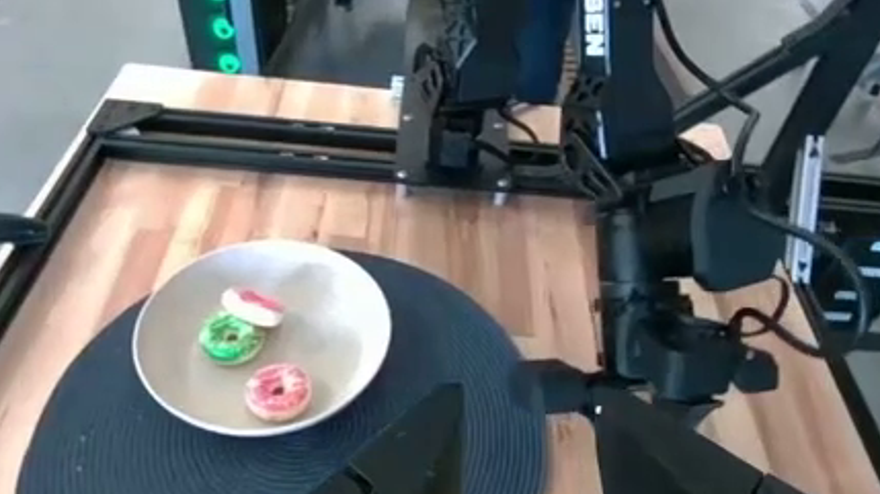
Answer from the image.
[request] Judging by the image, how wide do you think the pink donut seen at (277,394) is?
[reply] ~4.9 cm.
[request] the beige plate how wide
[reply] ~19.6 cm.
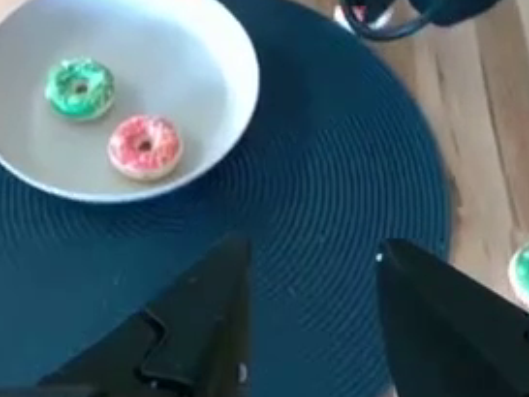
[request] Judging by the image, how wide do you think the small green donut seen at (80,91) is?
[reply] ~4.6 cm.
